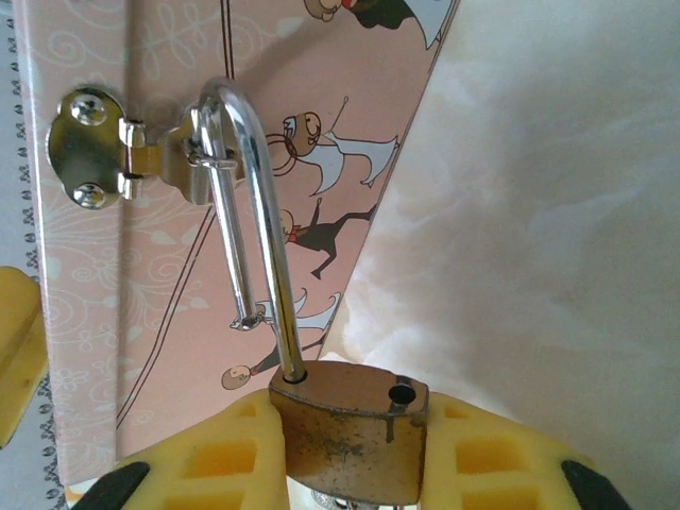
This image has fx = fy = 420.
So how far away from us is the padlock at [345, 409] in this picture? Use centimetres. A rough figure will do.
Around 8 cm
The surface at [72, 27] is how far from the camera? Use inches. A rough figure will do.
Around 3 in
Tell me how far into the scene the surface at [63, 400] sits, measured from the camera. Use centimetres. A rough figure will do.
Around 12 cm
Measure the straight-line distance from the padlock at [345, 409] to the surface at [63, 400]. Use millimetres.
Around 92 mm
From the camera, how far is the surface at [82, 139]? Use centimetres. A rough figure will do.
Around 8 cm
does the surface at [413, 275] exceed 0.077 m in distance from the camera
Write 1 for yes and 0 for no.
1
